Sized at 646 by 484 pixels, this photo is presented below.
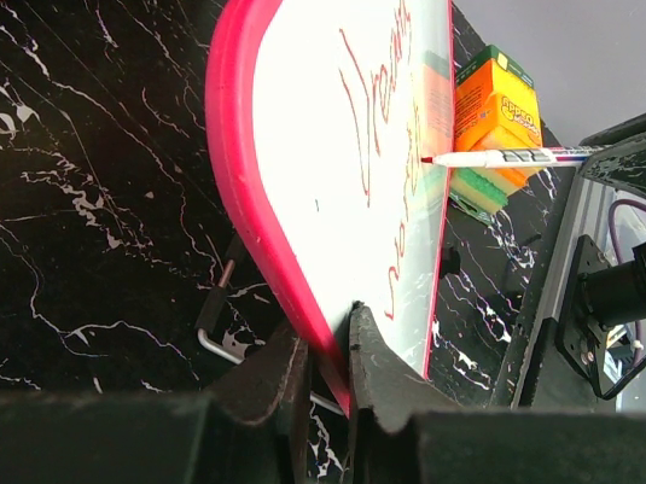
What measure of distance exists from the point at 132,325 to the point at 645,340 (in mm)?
613

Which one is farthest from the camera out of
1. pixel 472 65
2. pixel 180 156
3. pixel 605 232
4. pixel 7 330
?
pixel 605 232

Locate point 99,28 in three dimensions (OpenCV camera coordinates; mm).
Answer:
(-138, -132, 296)

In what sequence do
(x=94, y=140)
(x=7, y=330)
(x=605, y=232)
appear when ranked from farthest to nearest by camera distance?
(x=605, y=232) > (x=94, y=140) > (x=7, y=330)

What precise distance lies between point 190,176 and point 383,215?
157 millimetres

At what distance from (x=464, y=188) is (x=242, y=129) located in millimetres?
403

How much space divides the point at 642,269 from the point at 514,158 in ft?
1.004

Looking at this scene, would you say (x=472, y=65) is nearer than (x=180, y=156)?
No

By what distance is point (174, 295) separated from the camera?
259 mm

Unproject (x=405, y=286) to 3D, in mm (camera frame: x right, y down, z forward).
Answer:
(40, 22, 231)

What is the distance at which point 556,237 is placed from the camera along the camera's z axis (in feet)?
1.825

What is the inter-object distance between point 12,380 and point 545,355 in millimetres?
422

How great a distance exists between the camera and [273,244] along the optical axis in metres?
0.090

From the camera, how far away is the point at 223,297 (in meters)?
0.273

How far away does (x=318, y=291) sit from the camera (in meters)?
0.109

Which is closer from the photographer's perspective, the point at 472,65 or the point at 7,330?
the point at 7,330

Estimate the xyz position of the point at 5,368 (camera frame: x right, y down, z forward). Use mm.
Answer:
(-137, 55, 203)

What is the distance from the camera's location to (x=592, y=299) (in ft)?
1.649

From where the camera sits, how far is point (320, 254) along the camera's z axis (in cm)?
11.2

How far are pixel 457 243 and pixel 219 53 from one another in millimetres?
380

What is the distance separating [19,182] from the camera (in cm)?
23.6

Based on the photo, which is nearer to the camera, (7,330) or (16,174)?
(7,330)

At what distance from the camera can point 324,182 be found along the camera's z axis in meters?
0.115
